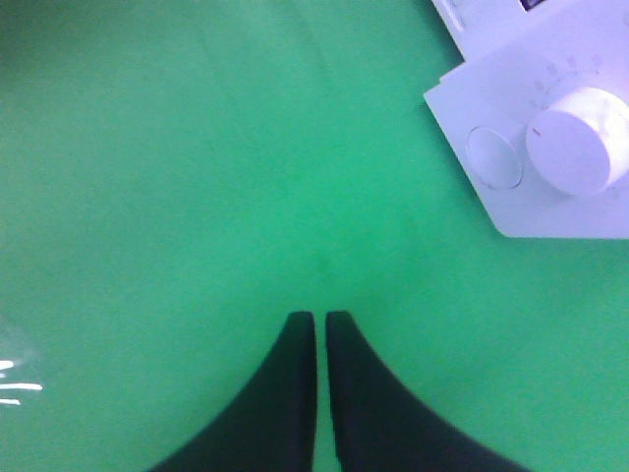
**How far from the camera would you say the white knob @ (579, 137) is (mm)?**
roughly 173 millimeters

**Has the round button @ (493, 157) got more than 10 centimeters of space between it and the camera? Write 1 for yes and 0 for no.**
1

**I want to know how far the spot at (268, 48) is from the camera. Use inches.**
roughly 10 inches

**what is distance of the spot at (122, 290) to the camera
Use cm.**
roughly 23 centimeters

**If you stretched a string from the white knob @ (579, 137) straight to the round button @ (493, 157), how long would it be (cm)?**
roughly 6 centimeters

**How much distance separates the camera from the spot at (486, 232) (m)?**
roughly 0.29 meters

